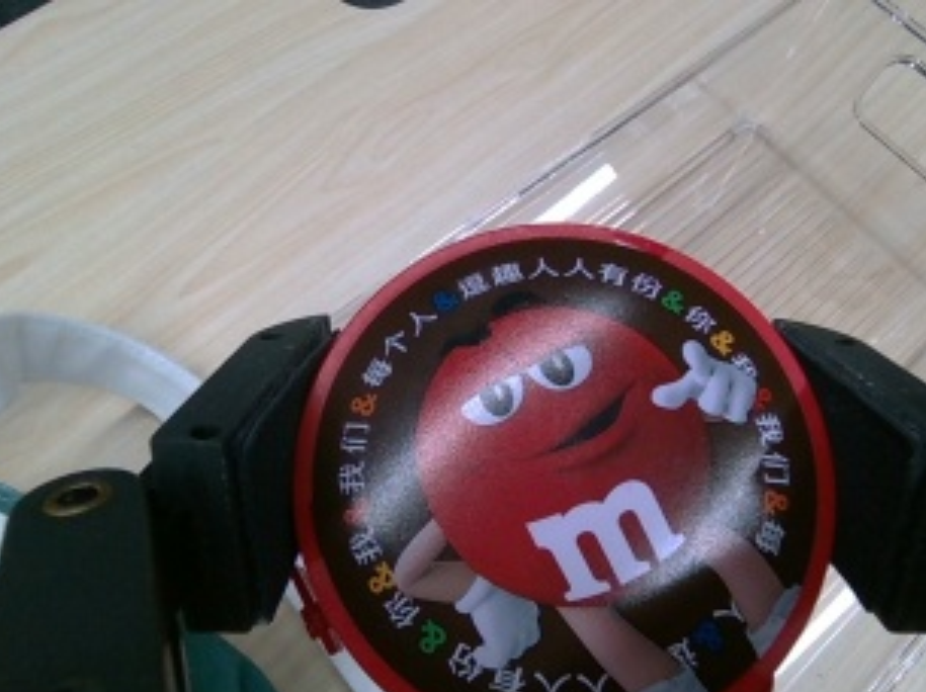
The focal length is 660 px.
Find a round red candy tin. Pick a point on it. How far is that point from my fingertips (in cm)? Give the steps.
Where the fingertips would meet: at (566, 402), depth ≈ 11.2 cm
Round red candy tin: at (563, 490), depth ≈ 8.1 cm
Forward = object depth − fingertip depth = 8.1 − 11.2 = -3.1 cm
Right of the fingertips ≈ -0.3 cm
Down from the fingertips ≈ 0.9 cm
Distance = √(forward² + right² + down²) = √((-3.1)² + (-0.3)² + 0.9²) = 3.2 cm
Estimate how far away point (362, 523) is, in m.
0.08
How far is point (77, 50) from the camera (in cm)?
30.1
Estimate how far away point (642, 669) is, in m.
0.08
